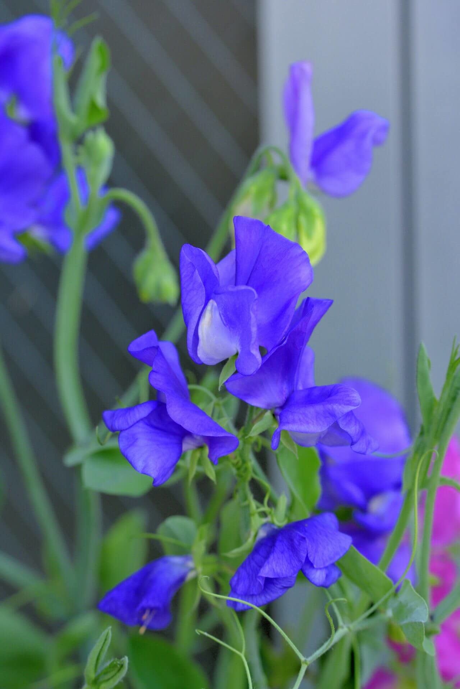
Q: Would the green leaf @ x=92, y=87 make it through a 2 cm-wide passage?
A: Yes.
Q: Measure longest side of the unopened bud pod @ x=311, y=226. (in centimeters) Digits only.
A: 1.9
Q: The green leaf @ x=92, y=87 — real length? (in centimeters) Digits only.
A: 2.9
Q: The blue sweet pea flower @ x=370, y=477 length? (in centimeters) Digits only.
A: 4.8
